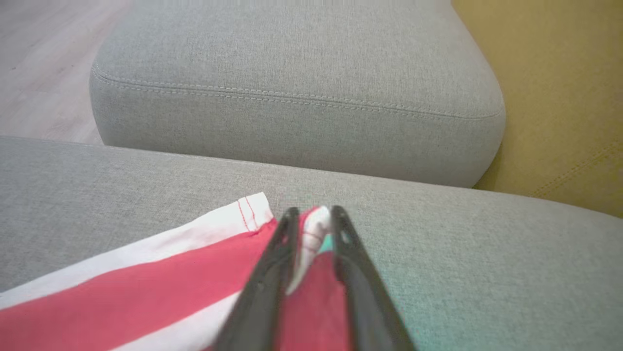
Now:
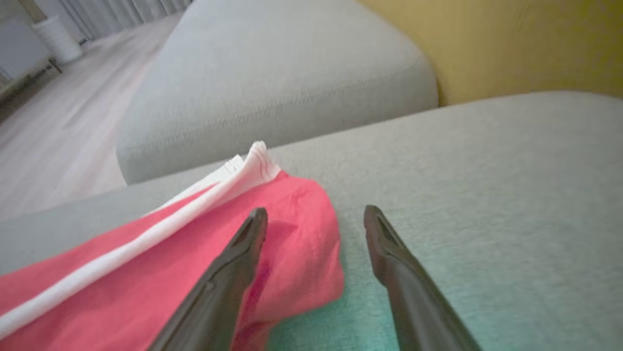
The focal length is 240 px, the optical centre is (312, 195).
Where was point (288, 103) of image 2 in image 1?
[336, 103]
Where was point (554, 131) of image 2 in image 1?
out of view
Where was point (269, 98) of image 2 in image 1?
[315, 87]
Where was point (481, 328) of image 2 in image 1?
out of view
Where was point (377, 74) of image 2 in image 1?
[452, 110]
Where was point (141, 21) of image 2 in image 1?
out of view
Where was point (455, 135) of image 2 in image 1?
[558, 280]
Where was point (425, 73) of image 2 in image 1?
[499, 129]
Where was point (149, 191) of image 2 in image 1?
[111, 198]
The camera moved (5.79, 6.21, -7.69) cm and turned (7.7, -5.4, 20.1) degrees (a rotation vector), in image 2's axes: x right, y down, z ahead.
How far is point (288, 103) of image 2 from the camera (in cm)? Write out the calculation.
Match in image 1: (336, 103)
Lens distortion: small
Without the rotation = (336, 103) rotated by (-7.7, 5.4, -20.1) degrees = (331, 131)
Parallax in x = 331 - 288 = 43 px
Pixels from centre = 331 - 312 = 19 px
Depth = (focal length × move right - pixels from centre × move ahead) / parallax = (240 × 5.79 - 19 × (-7.69)) / 43 = (1389.6 - (-146.11)) / 43 = 1535.71 / 43 = 35.7 cm
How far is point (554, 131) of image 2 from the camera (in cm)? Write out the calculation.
Match in image 1: out of view, so can't triangulate
Depth by eye ≈ 18.5 cm
